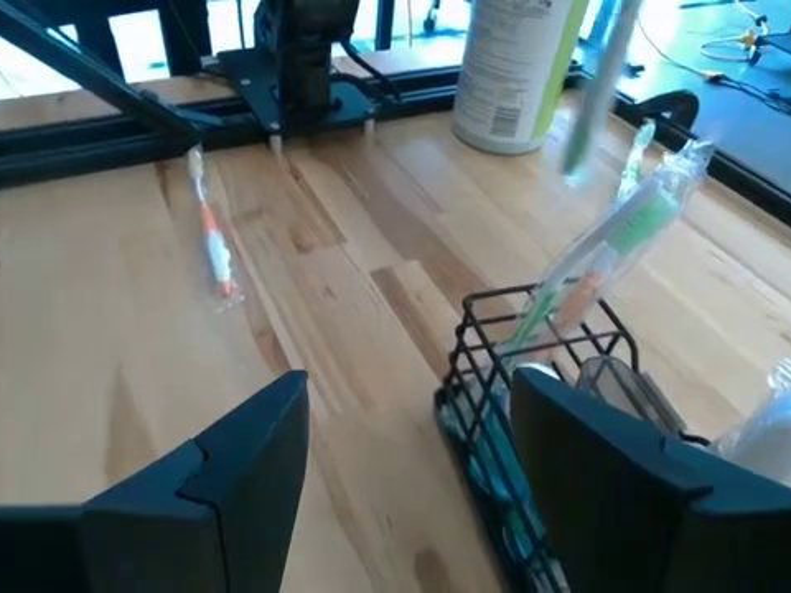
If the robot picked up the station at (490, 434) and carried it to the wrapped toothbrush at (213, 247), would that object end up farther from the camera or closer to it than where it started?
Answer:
farther
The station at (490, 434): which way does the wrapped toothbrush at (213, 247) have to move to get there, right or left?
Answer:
right
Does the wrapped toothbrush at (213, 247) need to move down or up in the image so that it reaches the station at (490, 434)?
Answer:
down
